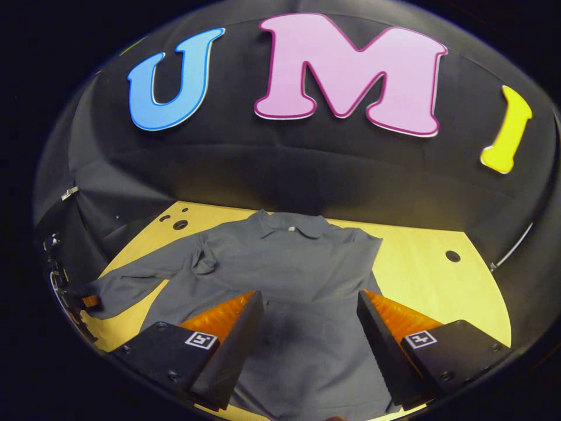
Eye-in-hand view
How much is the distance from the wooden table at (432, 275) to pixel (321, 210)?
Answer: 36.2 cm
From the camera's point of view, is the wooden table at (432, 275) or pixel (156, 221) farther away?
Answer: Pixel (156, 221)
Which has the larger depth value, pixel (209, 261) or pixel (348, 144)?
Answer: Pixel (209, 261)
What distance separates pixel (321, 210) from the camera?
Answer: 51.7 cm
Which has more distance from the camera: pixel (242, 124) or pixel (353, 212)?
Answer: Pixel (353, 212)
